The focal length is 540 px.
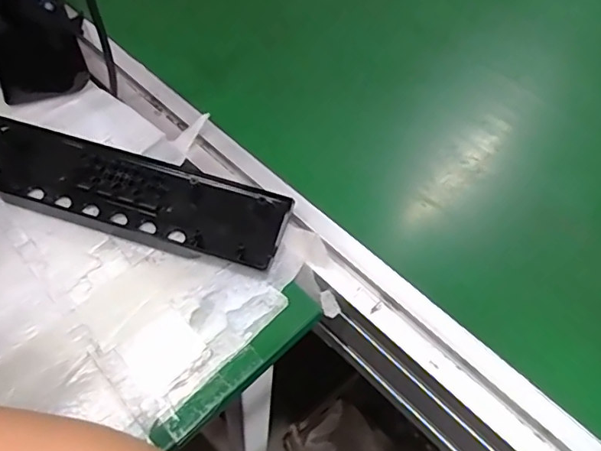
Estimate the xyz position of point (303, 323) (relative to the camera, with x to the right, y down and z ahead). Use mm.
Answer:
(1, 63, 350)

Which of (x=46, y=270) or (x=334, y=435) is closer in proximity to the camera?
(x=46, y=270)

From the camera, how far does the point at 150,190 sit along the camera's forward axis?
38.8 centimetres

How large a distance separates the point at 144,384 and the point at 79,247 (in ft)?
0.346

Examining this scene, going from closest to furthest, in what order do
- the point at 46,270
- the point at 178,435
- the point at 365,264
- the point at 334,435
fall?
the point at 178,435, the point at 46,270, the point at 365,264, the point at 334,435

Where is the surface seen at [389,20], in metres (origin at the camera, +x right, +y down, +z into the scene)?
(0.231, -0.534, 1.389)

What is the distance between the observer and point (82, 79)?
0.435m

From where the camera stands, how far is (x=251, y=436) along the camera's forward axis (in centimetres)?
68.1

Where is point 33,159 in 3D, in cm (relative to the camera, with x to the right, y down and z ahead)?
(-19.9, -4.9, 39.5)

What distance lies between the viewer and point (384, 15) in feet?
4.504

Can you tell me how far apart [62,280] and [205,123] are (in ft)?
0.530

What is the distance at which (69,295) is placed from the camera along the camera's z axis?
34.1 cm

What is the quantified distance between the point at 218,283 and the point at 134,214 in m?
0.080

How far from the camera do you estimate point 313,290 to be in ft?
1.231

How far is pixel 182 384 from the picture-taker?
0.322 m

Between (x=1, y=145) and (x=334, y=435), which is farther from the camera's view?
(x=334, y=435)

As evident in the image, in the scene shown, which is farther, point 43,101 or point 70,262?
point 43,101

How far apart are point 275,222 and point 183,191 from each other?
0.073m

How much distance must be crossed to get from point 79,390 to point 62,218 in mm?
122

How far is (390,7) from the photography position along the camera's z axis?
1360mm

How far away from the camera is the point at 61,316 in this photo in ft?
1.098

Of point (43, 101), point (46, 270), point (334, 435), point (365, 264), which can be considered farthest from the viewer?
point (334, 435)

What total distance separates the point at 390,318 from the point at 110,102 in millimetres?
275
